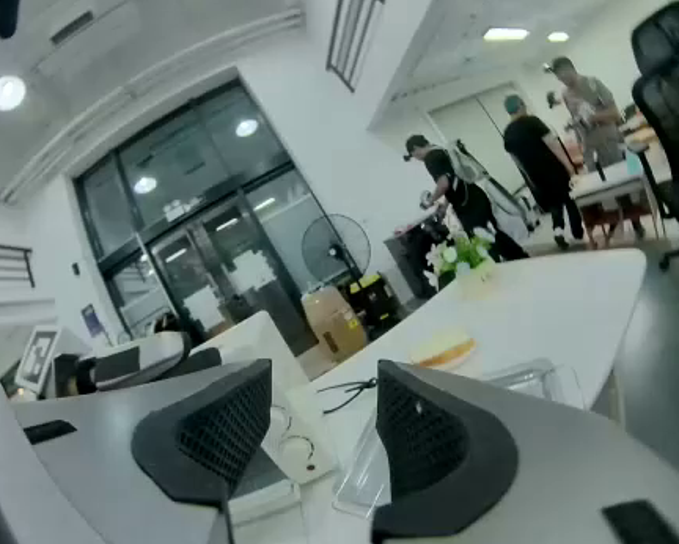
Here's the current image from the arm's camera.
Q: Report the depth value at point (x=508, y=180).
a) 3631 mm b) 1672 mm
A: a) 3631 mm
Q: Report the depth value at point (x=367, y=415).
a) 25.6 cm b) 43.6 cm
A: b) 43.6 cm
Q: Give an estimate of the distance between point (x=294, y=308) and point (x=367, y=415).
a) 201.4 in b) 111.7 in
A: b) 111.7 in
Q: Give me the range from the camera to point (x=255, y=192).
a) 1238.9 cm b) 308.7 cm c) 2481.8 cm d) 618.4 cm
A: b) 308.7 cm
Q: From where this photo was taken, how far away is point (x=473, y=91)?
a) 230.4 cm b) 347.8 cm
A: b) 347.8 cm
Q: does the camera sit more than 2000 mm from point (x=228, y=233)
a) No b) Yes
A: b) Yes
